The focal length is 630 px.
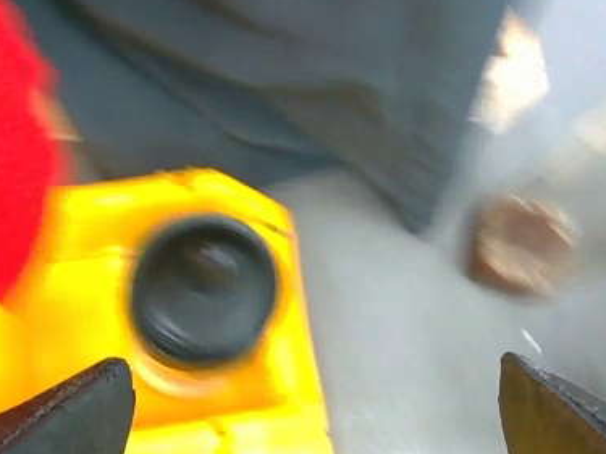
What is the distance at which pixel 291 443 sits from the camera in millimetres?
275

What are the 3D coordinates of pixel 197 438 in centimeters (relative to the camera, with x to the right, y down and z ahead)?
(-4.3, 8.6, 25.1)

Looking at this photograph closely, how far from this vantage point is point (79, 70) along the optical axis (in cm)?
30.6

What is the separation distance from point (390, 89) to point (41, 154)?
0.416ft

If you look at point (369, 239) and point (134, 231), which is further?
point (369, 239)

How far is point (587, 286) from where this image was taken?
0.410m

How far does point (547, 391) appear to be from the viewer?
0.114 m

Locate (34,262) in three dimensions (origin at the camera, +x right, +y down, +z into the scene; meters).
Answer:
(-0.060, 0.008, 0.142)

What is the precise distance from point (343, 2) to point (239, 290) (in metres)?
0.107

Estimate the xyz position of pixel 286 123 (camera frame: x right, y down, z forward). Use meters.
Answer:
(-0.008, -0.053, 0.332)

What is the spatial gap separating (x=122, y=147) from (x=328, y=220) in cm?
12.9

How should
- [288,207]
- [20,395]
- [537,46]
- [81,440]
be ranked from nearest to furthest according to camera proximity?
1. [81,440]
2. [20,395]
3. [288,207]
4. [537,46]

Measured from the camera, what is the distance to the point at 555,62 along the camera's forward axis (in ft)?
1.541

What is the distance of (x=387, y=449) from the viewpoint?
0.345 meters

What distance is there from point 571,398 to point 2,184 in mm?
117

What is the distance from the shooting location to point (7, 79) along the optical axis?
0.127 metres

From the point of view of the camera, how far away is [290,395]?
0.299 meters

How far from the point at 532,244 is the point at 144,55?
24.0 cm

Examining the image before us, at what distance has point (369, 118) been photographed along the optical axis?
253 millimetres

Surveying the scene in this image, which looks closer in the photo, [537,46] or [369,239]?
[369,239]

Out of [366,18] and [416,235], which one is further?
[416,235]

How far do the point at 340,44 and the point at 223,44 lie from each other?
0.057m

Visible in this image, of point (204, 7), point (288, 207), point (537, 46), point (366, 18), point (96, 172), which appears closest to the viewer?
point (366, 18)
